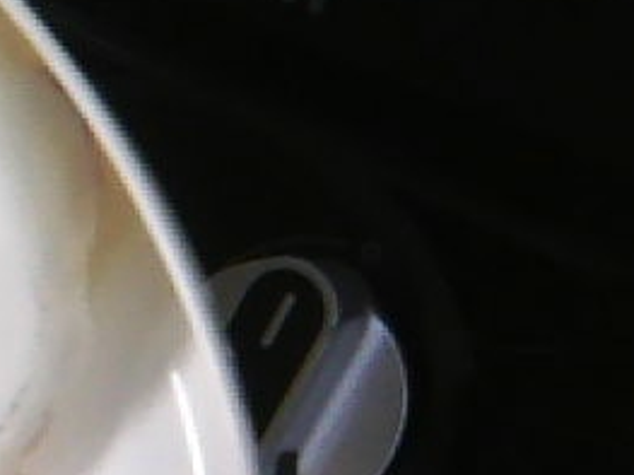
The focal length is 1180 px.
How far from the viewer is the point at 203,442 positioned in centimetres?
12.5

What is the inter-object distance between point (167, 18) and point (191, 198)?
1.29 inches

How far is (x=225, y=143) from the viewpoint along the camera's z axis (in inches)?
8.11

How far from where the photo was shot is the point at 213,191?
20.6cm

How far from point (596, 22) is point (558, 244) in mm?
36

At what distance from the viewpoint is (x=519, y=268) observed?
0.639 feet

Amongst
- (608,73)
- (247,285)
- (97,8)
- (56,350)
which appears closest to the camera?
(56,350)

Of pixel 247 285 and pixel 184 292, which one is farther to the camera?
pixel 247 285

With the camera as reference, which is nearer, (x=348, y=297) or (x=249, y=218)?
(x=348, y=297)

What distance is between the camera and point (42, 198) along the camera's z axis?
0.113 meters

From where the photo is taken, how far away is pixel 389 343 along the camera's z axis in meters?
0.182

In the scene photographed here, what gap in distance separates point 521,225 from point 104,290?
90 mm

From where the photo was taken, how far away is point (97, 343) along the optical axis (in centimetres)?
12.6

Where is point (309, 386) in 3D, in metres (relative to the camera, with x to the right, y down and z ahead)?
(-0.001, 0.021, 0.165)

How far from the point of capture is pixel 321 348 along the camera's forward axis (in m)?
0.165

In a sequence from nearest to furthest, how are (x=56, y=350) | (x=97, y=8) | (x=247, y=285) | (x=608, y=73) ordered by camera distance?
(x=56, y=350) < (x=247, y=285) < (x=608, y=73) < (x=97, y=8)

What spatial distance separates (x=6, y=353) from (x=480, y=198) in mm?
101

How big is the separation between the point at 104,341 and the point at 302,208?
0.081 meters

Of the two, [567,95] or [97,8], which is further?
[97,8]

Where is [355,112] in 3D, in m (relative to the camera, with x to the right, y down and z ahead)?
(0.006, -0.021, 0.201)

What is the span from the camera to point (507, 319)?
0.195 meters

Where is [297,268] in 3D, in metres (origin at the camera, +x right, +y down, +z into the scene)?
(-0.003, 0.004, 0.167)
